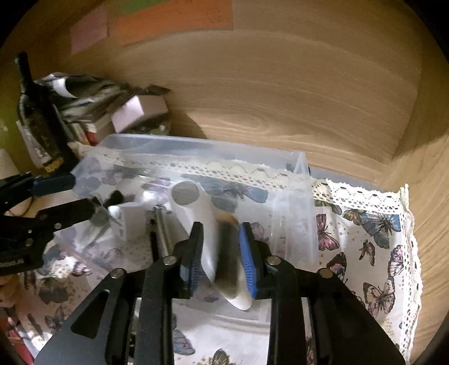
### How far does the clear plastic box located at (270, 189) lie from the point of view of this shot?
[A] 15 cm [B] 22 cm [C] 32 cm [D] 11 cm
[B] 22 cm

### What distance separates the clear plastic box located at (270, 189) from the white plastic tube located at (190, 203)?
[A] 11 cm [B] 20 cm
[A] 11 cm

